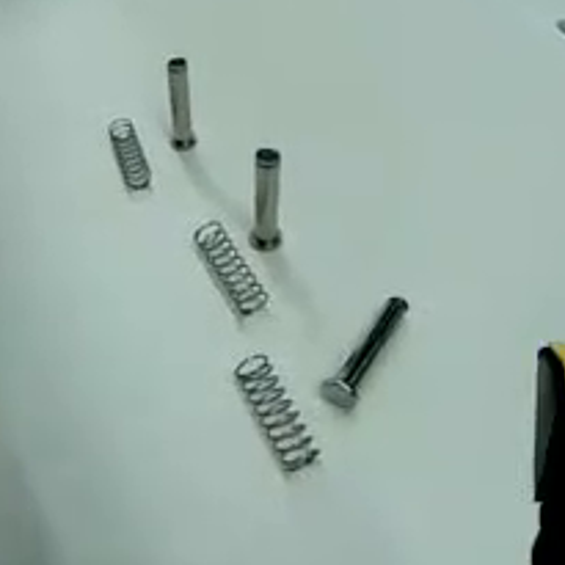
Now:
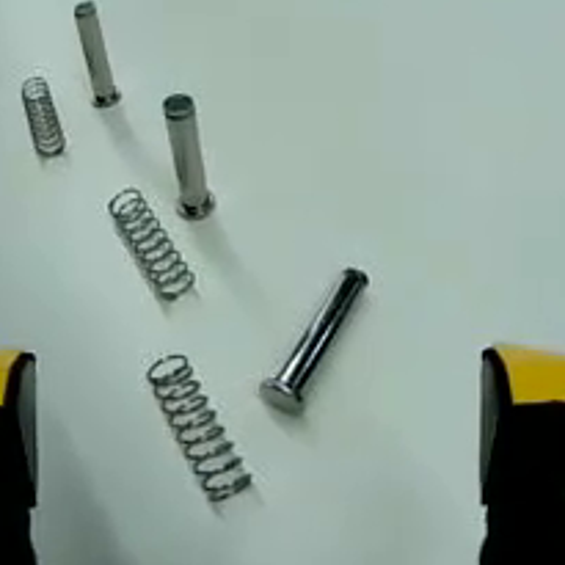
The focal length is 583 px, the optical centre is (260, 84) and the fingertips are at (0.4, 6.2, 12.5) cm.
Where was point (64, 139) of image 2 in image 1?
[150, 175]
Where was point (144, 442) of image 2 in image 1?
[223, 426]
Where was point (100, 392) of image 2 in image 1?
[181, 386]
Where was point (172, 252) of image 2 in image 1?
[249, 276]
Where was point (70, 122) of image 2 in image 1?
[154, 161]
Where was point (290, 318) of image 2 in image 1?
[345, 333]
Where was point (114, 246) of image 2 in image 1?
[196, 268]
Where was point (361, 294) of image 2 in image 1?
[402, 318]
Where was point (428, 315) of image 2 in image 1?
[463, 338]
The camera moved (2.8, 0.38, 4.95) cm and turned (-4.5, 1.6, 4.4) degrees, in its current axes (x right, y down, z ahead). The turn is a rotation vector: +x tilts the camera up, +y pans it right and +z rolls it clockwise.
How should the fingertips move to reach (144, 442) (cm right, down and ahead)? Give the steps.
Match in image 1: (223, 426)
Lens distortion: too large to triangulate
Estimated depth ≈ 16.3 cm
Right of the camera ≈ -3.8 cm
Down from the camera ≈ 11.8 cm
From the fingertips = (right, down, depth) − fingertips = (-3.8, 11.8, 16.3) − (0.4, 6.2, 12.5) = (-4.2, 5.6, 3.8) cm
Would closing now pinch that exact spot? no
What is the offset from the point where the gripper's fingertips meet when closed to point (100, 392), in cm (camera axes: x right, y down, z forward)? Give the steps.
Match in image 1: (181, 386)
Lens distortion: too large to triangulate
Estimated depth ≈ 17.7 cm
Right of the camera ≈ -5.6 cm
Down from the camera ≈ 10.7 cm
From the fingertips = (right, down, depth) − fingertips = (-5.6, 10.7, 17.7) − (0.4, 6.2, 12.5) = (-6.0, 4.5, 5.2) cm
Would closing now pinch that exact spot? no
